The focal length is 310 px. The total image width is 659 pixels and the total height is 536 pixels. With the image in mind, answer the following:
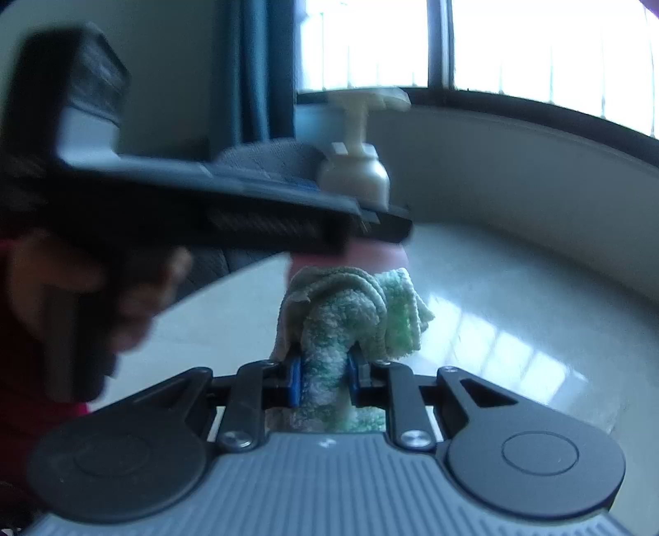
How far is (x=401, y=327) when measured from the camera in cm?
14.0

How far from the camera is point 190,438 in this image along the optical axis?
0.057m

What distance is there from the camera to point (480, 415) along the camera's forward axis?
0.066 meters

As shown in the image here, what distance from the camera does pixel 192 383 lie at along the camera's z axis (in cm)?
8.2

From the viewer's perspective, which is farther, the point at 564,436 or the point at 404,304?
the point at 404,304

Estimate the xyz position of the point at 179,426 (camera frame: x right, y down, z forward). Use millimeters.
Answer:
(-37, 33, 60)

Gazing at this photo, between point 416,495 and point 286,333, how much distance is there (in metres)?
0.092

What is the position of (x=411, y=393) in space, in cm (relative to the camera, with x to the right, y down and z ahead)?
(2.2, 3.1, 8.2)

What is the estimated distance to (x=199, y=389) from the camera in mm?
79

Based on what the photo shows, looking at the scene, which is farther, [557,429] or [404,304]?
[404,304]

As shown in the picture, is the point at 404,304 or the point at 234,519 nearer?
the point at 234,519

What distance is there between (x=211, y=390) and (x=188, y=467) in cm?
4.0

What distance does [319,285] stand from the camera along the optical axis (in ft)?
0.416

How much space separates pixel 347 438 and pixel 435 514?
2.7 centimetres

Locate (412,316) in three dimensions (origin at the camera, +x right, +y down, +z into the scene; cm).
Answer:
(3.7, 1.5, 14.1)

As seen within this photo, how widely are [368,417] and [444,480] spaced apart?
69 mm

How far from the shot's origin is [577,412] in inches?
9.30

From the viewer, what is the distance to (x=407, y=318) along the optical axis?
141 mm

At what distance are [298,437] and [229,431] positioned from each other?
0.053ft

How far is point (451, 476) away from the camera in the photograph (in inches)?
1.98
